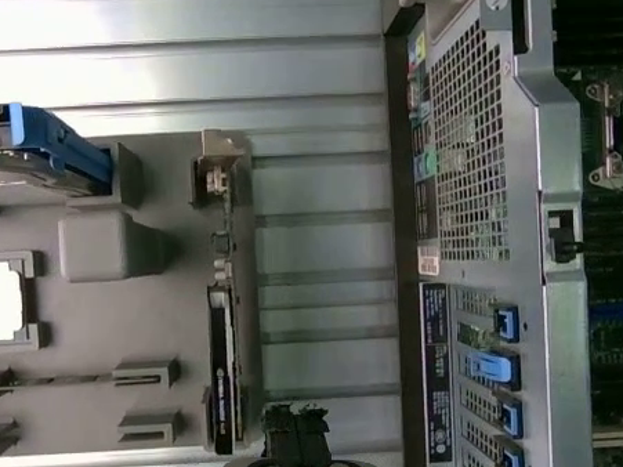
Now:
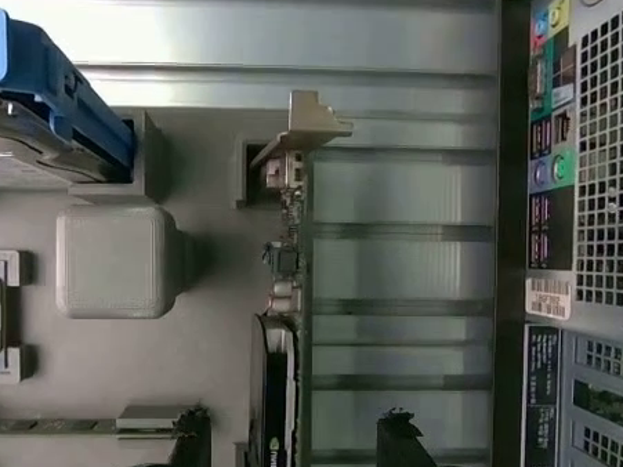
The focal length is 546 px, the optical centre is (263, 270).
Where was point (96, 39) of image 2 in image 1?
[85, 85]
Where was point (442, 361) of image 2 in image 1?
[362, 316]
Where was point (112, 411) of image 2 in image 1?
[109, 367]
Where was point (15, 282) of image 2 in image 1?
[31, 274]
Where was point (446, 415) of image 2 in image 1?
[367, 357]
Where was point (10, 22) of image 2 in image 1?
[24, 108]
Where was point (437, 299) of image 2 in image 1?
[354, 268]
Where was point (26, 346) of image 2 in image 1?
[42, 322]
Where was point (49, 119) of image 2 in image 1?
[49, 160]
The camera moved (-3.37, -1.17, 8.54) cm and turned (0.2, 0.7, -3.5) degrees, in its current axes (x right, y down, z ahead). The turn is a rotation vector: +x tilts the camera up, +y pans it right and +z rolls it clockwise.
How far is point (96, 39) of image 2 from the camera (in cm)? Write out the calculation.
Same point in image 1: (85, 85)
Lens distortion: small
With the camera's turn undone = (85, 85) rotated by (-0.2, -0.7, 3.5) degrees = (89, 76)
Parallax in y = 76 - 39 = 37 px
Pixels from centre = 76 - 270 = -194 px
Depth = (focal length * move down - pixels from centre * move ahead) / parallax = (546 * (-1.17) - (-194) * 8.54) / 37 = (-638.82 - (-1656.76)) / 37 = 1017.94 / 37 = 27.5 cm
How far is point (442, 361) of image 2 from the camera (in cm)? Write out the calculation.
Same point in image 1: (362, 316)
Lens distortion: small
With the camera's turn undone = (362, 316) rotated by (-0.2, -0.7, 3.5) degrees = (352, 324)
Parallax in x = 352 - 442 = -90 px
Pixels from centre = 352 - 263 = 89 px
Depth = (focal length * move right - pixels from centre * move ahead) / parallax = (546 * (-3.37) - 89 * 8.54) / (-90) = (-1840.02 - 760.06) / (-90) = -2600.08 / (-90) = 28.9 cm
